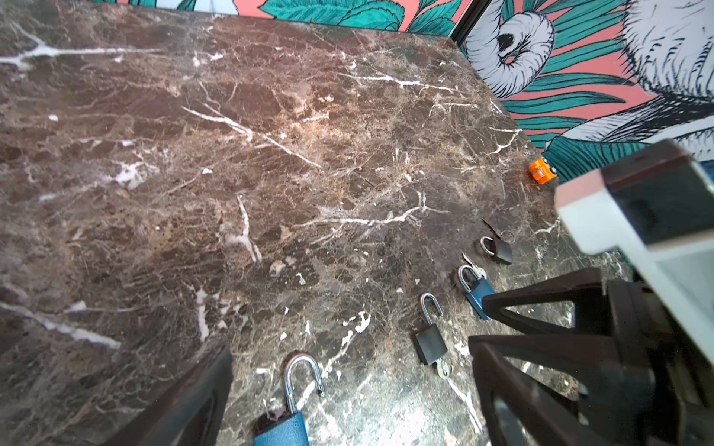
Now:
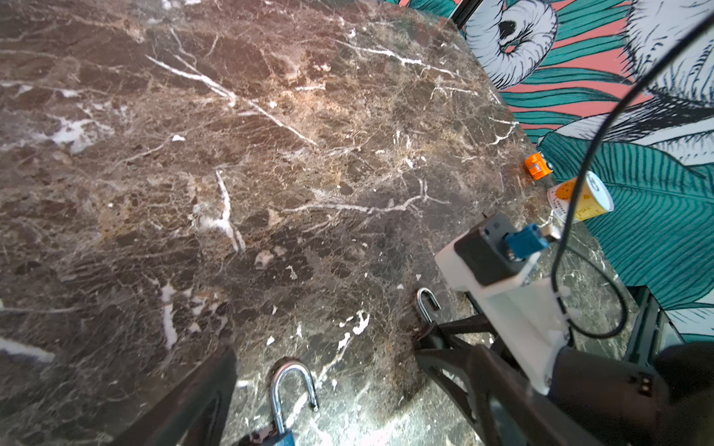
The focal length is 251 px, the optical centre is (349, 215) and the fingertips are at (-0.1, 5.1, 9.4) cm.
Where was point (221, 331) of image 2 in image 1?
[242, 328]
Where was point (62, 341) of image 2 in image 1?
[126, 333]
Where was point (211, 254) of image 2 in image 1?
[234, 265]
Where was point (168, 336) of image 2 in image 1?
[202, 331]
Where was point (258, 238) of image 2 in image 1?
[272, 250]
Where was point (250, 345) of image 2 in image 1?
[266, 340]
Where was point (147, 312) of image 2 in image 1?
[186, 312]
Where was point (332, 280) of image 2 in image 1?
[336, 285]
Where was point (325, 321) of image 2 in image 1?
[330, 320]
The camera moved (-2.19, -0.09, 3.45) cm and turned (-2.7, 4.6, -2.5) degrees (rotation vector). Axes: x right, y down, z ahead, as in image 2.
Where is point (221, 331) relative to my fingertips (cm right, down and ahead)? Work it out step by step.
Same point in image 1: (242, 328)
Lens distortion: small, but non-square pixels can throw off triangulation
Estimated depth ≈ 17.7 cm
Right of the camera ≈ -9.1 cm
Down from the camera ≈ 7.7 cm
From the fingertips = (right, down, depth) − fingertips = (-9.1, 7.7, 17.7) − (-0.1, 5.1, 9.4) = (-9.0, 2.6, 8.3) cm
Between the fingers? no
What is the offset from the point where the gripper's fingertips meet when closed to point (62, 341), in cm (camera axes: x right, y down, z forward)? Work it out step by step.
Same point in image 1: (126, 333)
Lens distortion: small
With the camera's turn undone = (126, 333) rotated by (2.7, -4.6, 2.5) degrees = (87, 317)
Parallax in x = 87 − 62 = 25 px
Pixels from centre = 87 − 349 = -262 px
Depth = (focal length × move right − pixels from centre × move ahead) ÷ parallax = (251 × (-2.19) − (-262) × 3.45) ÷ 25 = (-549.69 − (-903.9)) ÷ 25 = 354.21 ÷ 25 = 14.2 cm
Right of the camera ≈ -16.3 cm
Down from the camera ≈ 6.7 cm
From the fingertips = (right, down, depth) − fingertips = (-16.3, 6.7, 14.2) − (-0.1, 5.1, 9.4) = (-16.2, 1.6, 4.8) cm
Between the fingers? no
